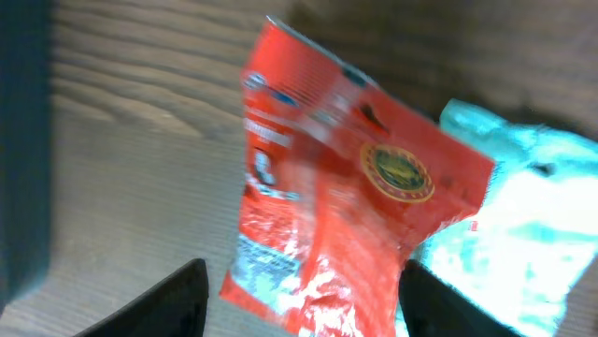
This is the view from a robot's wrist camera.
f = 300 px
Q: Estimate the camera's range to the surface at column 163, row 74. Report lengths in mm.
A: 177
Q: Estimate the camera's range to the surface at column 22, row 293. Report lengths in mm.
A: 212
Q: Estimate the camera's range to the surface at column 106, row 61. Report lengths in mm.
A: 184
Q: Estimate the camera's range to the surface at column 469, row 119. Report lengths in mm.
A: 137
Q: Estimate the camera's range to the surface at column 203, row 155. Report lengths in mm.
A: 183
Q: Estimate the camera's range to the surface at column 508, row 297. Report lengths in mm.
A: 136
